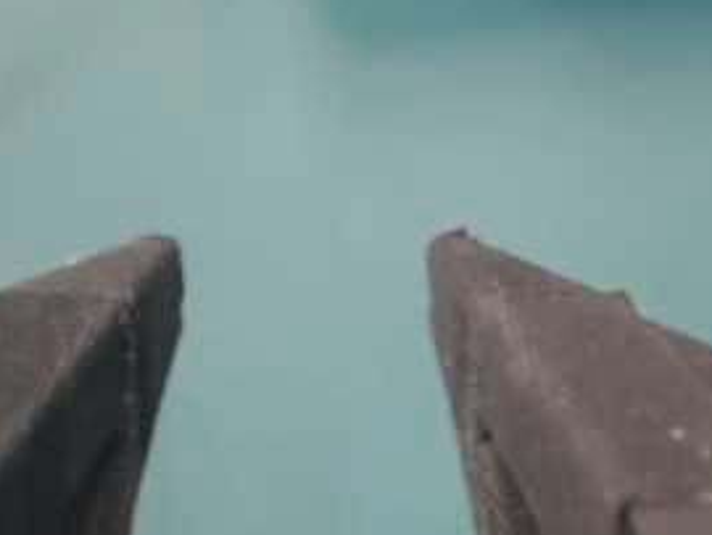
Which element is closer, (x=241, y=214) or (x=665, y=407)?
(x=665, y=407)

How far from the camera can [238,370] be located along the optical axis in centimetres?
30.6

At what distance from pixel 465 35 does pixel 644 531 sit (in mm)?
262

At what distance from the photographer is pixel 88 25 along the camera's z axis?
0.331 meters

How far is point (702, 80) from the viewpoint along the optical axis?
1.118ft

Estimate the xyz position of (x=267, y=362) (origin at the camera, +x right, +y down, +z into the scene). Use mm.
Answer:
(-16, 17, 306)

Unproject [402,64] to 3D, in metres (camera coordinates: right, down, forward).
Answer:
(0.009, -0.040, 0.334)

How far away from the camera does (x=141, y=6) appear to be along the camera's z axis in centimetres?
33.4

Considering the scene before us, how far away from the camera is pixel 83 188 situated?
316 millimetres

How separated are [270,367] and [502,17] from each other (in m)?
0.088

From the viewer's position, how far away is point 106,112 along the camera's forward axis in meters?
0.323

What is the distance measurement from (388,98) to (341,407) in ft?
0.209

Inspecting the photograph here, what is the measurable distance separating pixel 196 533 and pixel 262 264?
0.170ft

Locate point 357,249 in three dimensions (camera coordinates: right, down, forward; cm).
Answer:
(0.0, -0.3, 31.7)

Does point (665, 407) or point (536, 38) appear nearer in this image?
point (665, 407)

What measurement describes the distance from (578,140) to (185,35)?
79 millimetres

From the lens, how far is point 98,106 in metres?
0.324

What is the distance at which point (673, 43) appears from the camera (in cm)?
34.3

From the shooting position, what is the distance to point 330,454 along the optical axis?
301 mm
